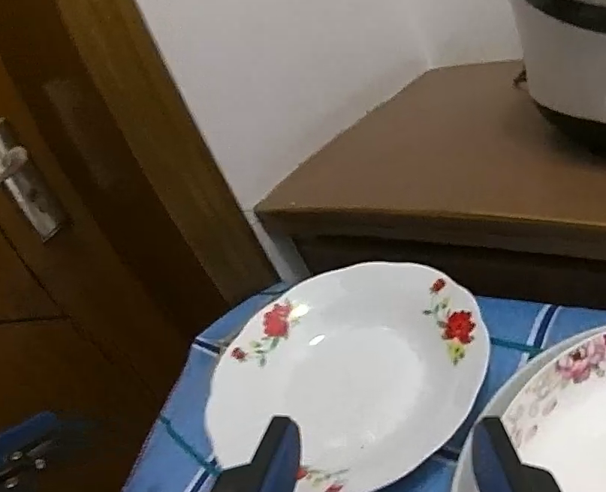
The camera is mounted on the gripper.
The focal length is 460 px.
depth reading for the point at 253,413 (centimetres): 27.6
further back: the point at 342,172 or the point at 115,433: point at 115,433
depth order the point at 541,205 vs the point at 353,132 - farther: point at 353,132
